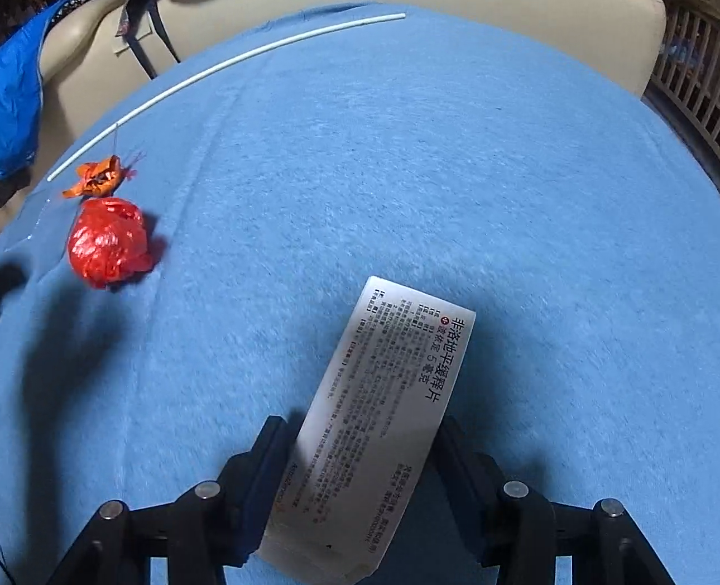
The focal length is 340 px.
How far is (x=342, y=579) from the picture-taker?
78 millimetres

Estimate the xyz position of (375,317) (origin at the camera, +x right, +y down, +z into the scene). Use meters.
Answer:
(0.006, 0.009, 0.124)

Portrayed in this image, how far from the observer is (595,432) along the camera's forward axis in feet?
0.347

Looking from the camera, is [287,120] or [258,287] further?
[287,120]

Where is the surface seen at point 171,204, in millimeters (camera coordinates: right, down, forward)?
(-131, -66, 210)

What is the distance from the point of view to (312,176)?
0.644 feet

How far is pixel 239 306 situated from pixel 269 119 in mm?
172

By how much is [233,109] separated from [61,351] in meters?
0.246

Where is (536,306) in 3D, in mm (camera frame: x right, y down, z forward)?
(77, 4, 136)

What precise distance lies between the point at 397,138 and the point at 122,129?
1.189 ft

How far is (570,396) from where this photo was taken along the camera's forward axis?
11.5 centimetres

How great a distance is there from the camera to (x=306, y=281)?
15.8cm

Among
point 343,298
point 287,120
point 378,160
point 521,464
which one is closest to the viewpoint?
point 521,464

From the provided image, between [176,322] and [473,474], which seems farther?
[176,322]

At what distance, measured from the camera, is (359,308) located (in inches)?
4.99

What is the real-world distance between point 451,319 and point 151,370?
0.144 m

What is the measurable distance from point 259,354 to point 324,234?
2.66 inches

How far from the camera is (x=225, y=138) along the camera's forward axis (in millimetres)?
242

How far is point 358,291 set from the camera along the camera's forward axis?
0.152 meters

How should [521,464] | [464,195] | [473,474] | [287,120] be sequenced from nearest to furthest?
[473,474] → [521,464] → [464,195] → [287,120]

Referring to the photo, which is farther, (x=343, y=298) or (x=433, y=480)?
(x=343, y=298)

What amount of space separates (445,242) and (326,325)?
68 mm

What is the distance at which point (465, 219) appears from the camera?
16.5 cm
